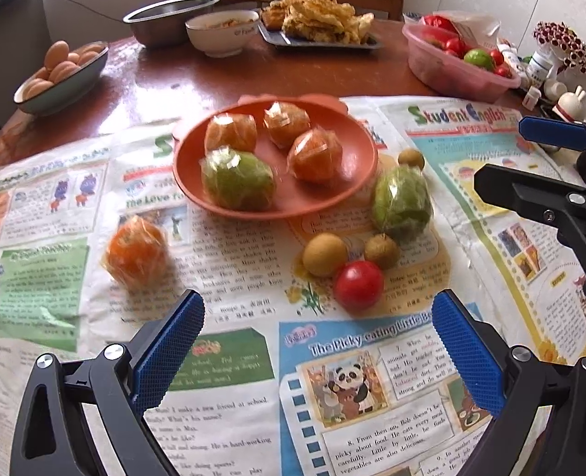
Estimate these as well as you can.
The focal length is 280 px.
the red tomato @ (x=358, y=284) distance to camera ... 6.1 inches.
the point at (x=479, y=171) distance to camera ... 4.0 inches.
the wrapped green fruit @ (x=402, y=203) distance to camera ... 6.5 inches.
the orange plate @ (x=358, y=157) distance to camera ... 8.6 inches.
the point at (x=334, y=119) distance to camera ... 9.3 inches.
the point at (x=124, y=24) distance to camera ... 29.9 inches.
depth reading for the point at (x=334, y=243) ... 6.6 inches.
